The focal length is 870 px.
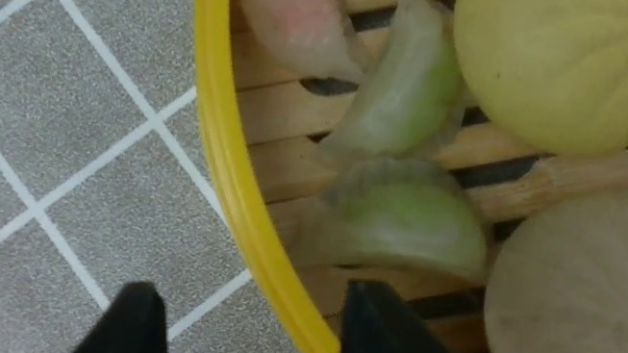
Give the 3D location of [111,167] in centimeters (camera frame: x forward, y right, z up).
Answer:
(22.5, -5.3, 0.2)

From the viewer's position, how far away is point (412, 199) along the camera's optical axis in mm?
195

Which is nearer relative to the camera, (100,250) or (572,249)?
(572,249)

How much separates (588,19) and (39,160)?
0.448 feet

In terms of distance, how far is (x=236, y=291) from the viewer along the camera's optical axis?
0.228m

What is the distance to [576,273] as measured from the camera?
17.9 cm

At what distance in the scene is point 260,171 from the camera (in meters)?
0.205

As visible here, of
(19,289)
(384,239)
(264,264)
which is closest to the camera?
(264,264)

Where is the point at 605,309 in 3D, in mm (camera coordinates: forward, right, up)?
(174, 55, -25)

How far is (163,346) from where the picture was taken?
108mm

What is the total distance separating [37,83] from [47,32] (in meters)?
0.014

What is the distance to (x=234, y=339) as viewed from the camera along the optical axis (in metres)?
0.227

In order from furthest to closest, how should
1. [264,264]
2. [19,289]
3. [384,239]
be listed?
[19,289]
[384,239]
[264,264]

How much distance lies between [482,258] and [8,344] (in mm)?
120

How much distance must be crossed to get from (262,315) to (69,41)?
8.8cm

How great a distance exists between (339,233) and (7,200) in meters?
0.089

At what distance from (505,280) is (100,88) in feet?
0.368

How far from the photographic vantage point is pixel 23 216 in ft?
0.728

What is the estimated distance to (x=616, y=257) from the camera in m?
0.178

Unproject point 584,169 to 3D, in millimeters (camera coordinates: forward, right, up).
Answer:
(214, 64, 2)

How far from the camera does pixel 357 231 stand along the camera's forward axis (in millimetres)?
194

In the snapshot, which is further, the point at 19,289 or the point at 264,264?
the point at 19,289
